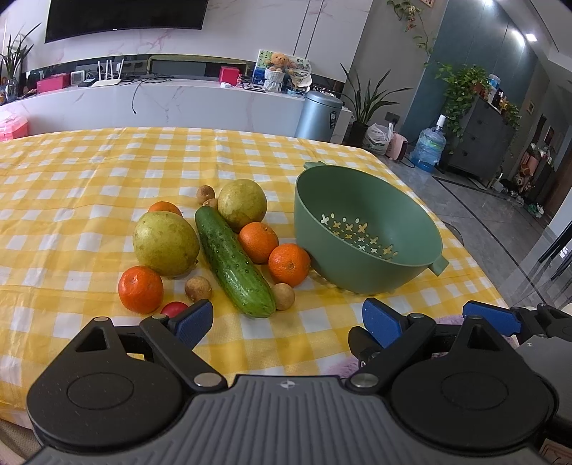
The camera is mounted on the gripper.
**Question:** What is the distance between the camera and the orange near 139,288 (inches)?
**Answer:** I'd say 7.9 inches.

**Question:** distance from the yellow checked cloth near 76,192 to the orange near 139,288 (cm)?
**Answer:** That's roughly 25.4 centimeters.

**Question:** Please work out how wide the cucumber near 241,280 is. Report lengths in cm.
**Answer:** I'd estimate 3.7 centimeters.

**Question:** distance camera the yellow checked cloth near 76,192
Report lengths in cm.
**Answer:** The yellow checked cloth near 76,192 sits about 31.1 centimeters away.

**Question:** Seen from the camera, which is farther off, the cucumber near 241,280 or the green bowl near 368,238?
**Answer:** My answer is the green bowl.

